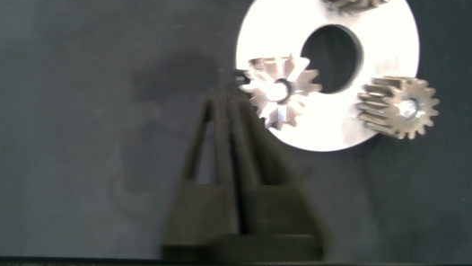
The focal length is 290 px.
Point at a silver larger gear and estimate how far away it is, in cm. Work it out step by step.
Position in the image: (397, 105)
Edge pixels: (396, 136), (400, 77)
Apparent size = √((400 - 396)² + (136 - 77)²) = 59 px
True size ≈ 4.0 cm
Depth = focal length · true size / apparent size = 290 · 4.0 / 59 = 19.7 cm
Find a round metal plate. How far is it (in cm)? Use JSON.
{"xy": [290, 13], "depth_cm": 19.8}
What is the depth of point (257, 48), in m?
0.20
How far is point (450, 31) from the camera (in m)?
0.23
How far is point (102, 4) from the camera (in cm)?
19.7
